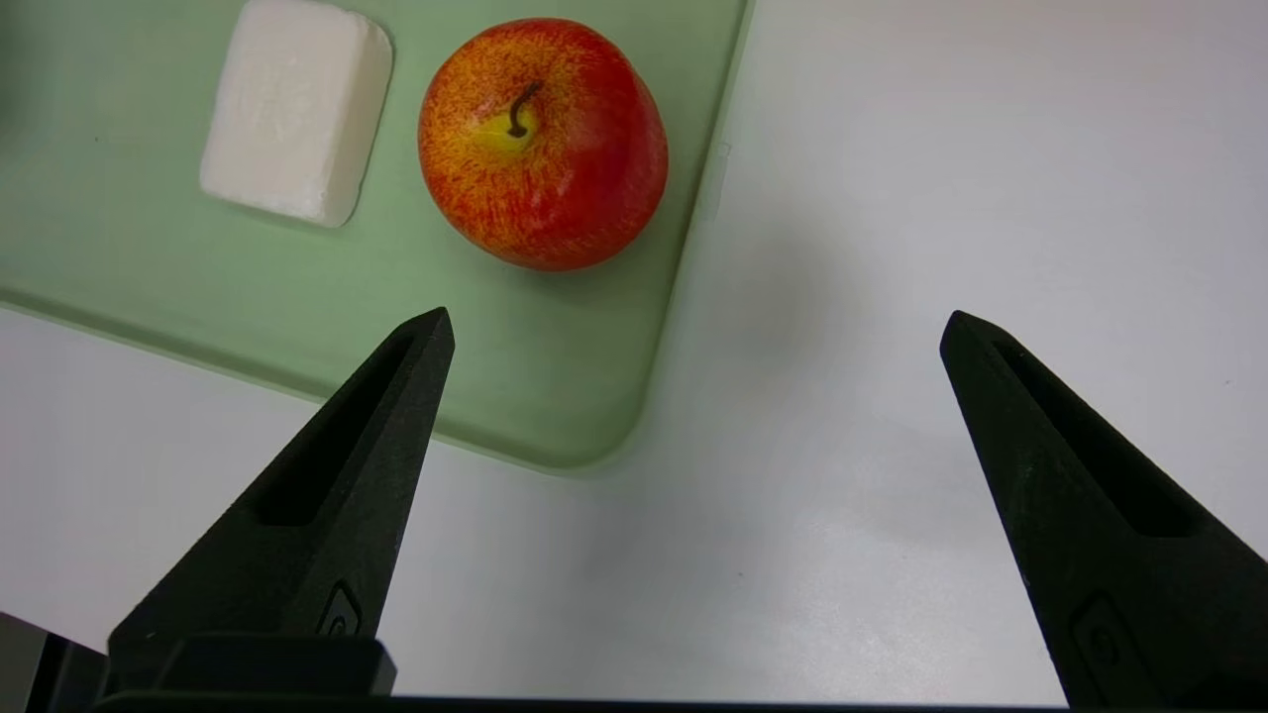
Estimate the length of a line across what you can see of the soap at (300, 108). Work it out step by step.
Real size ≈ 6.3 cm
Opposite edges: (217, 86), (375, 128)
Apparent size = √((375 - 217)² + (128 - 86)²) = 163 px
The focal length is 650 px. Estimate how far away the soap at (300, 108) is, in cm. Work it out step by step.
Distance = focal length · real size / apparent size = 650 · 6.3 / 163 = 25.1 cm
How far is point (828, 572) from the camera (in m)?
0.24
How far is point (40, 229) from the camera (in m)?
0.31
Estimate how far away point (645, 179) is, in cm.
20.6
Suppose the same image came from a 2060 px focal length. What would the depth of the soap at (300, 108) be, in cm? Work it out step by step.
Distance = focal length · real size / apparent size = 2060 · 6.3 / 163 = 79.6 cm
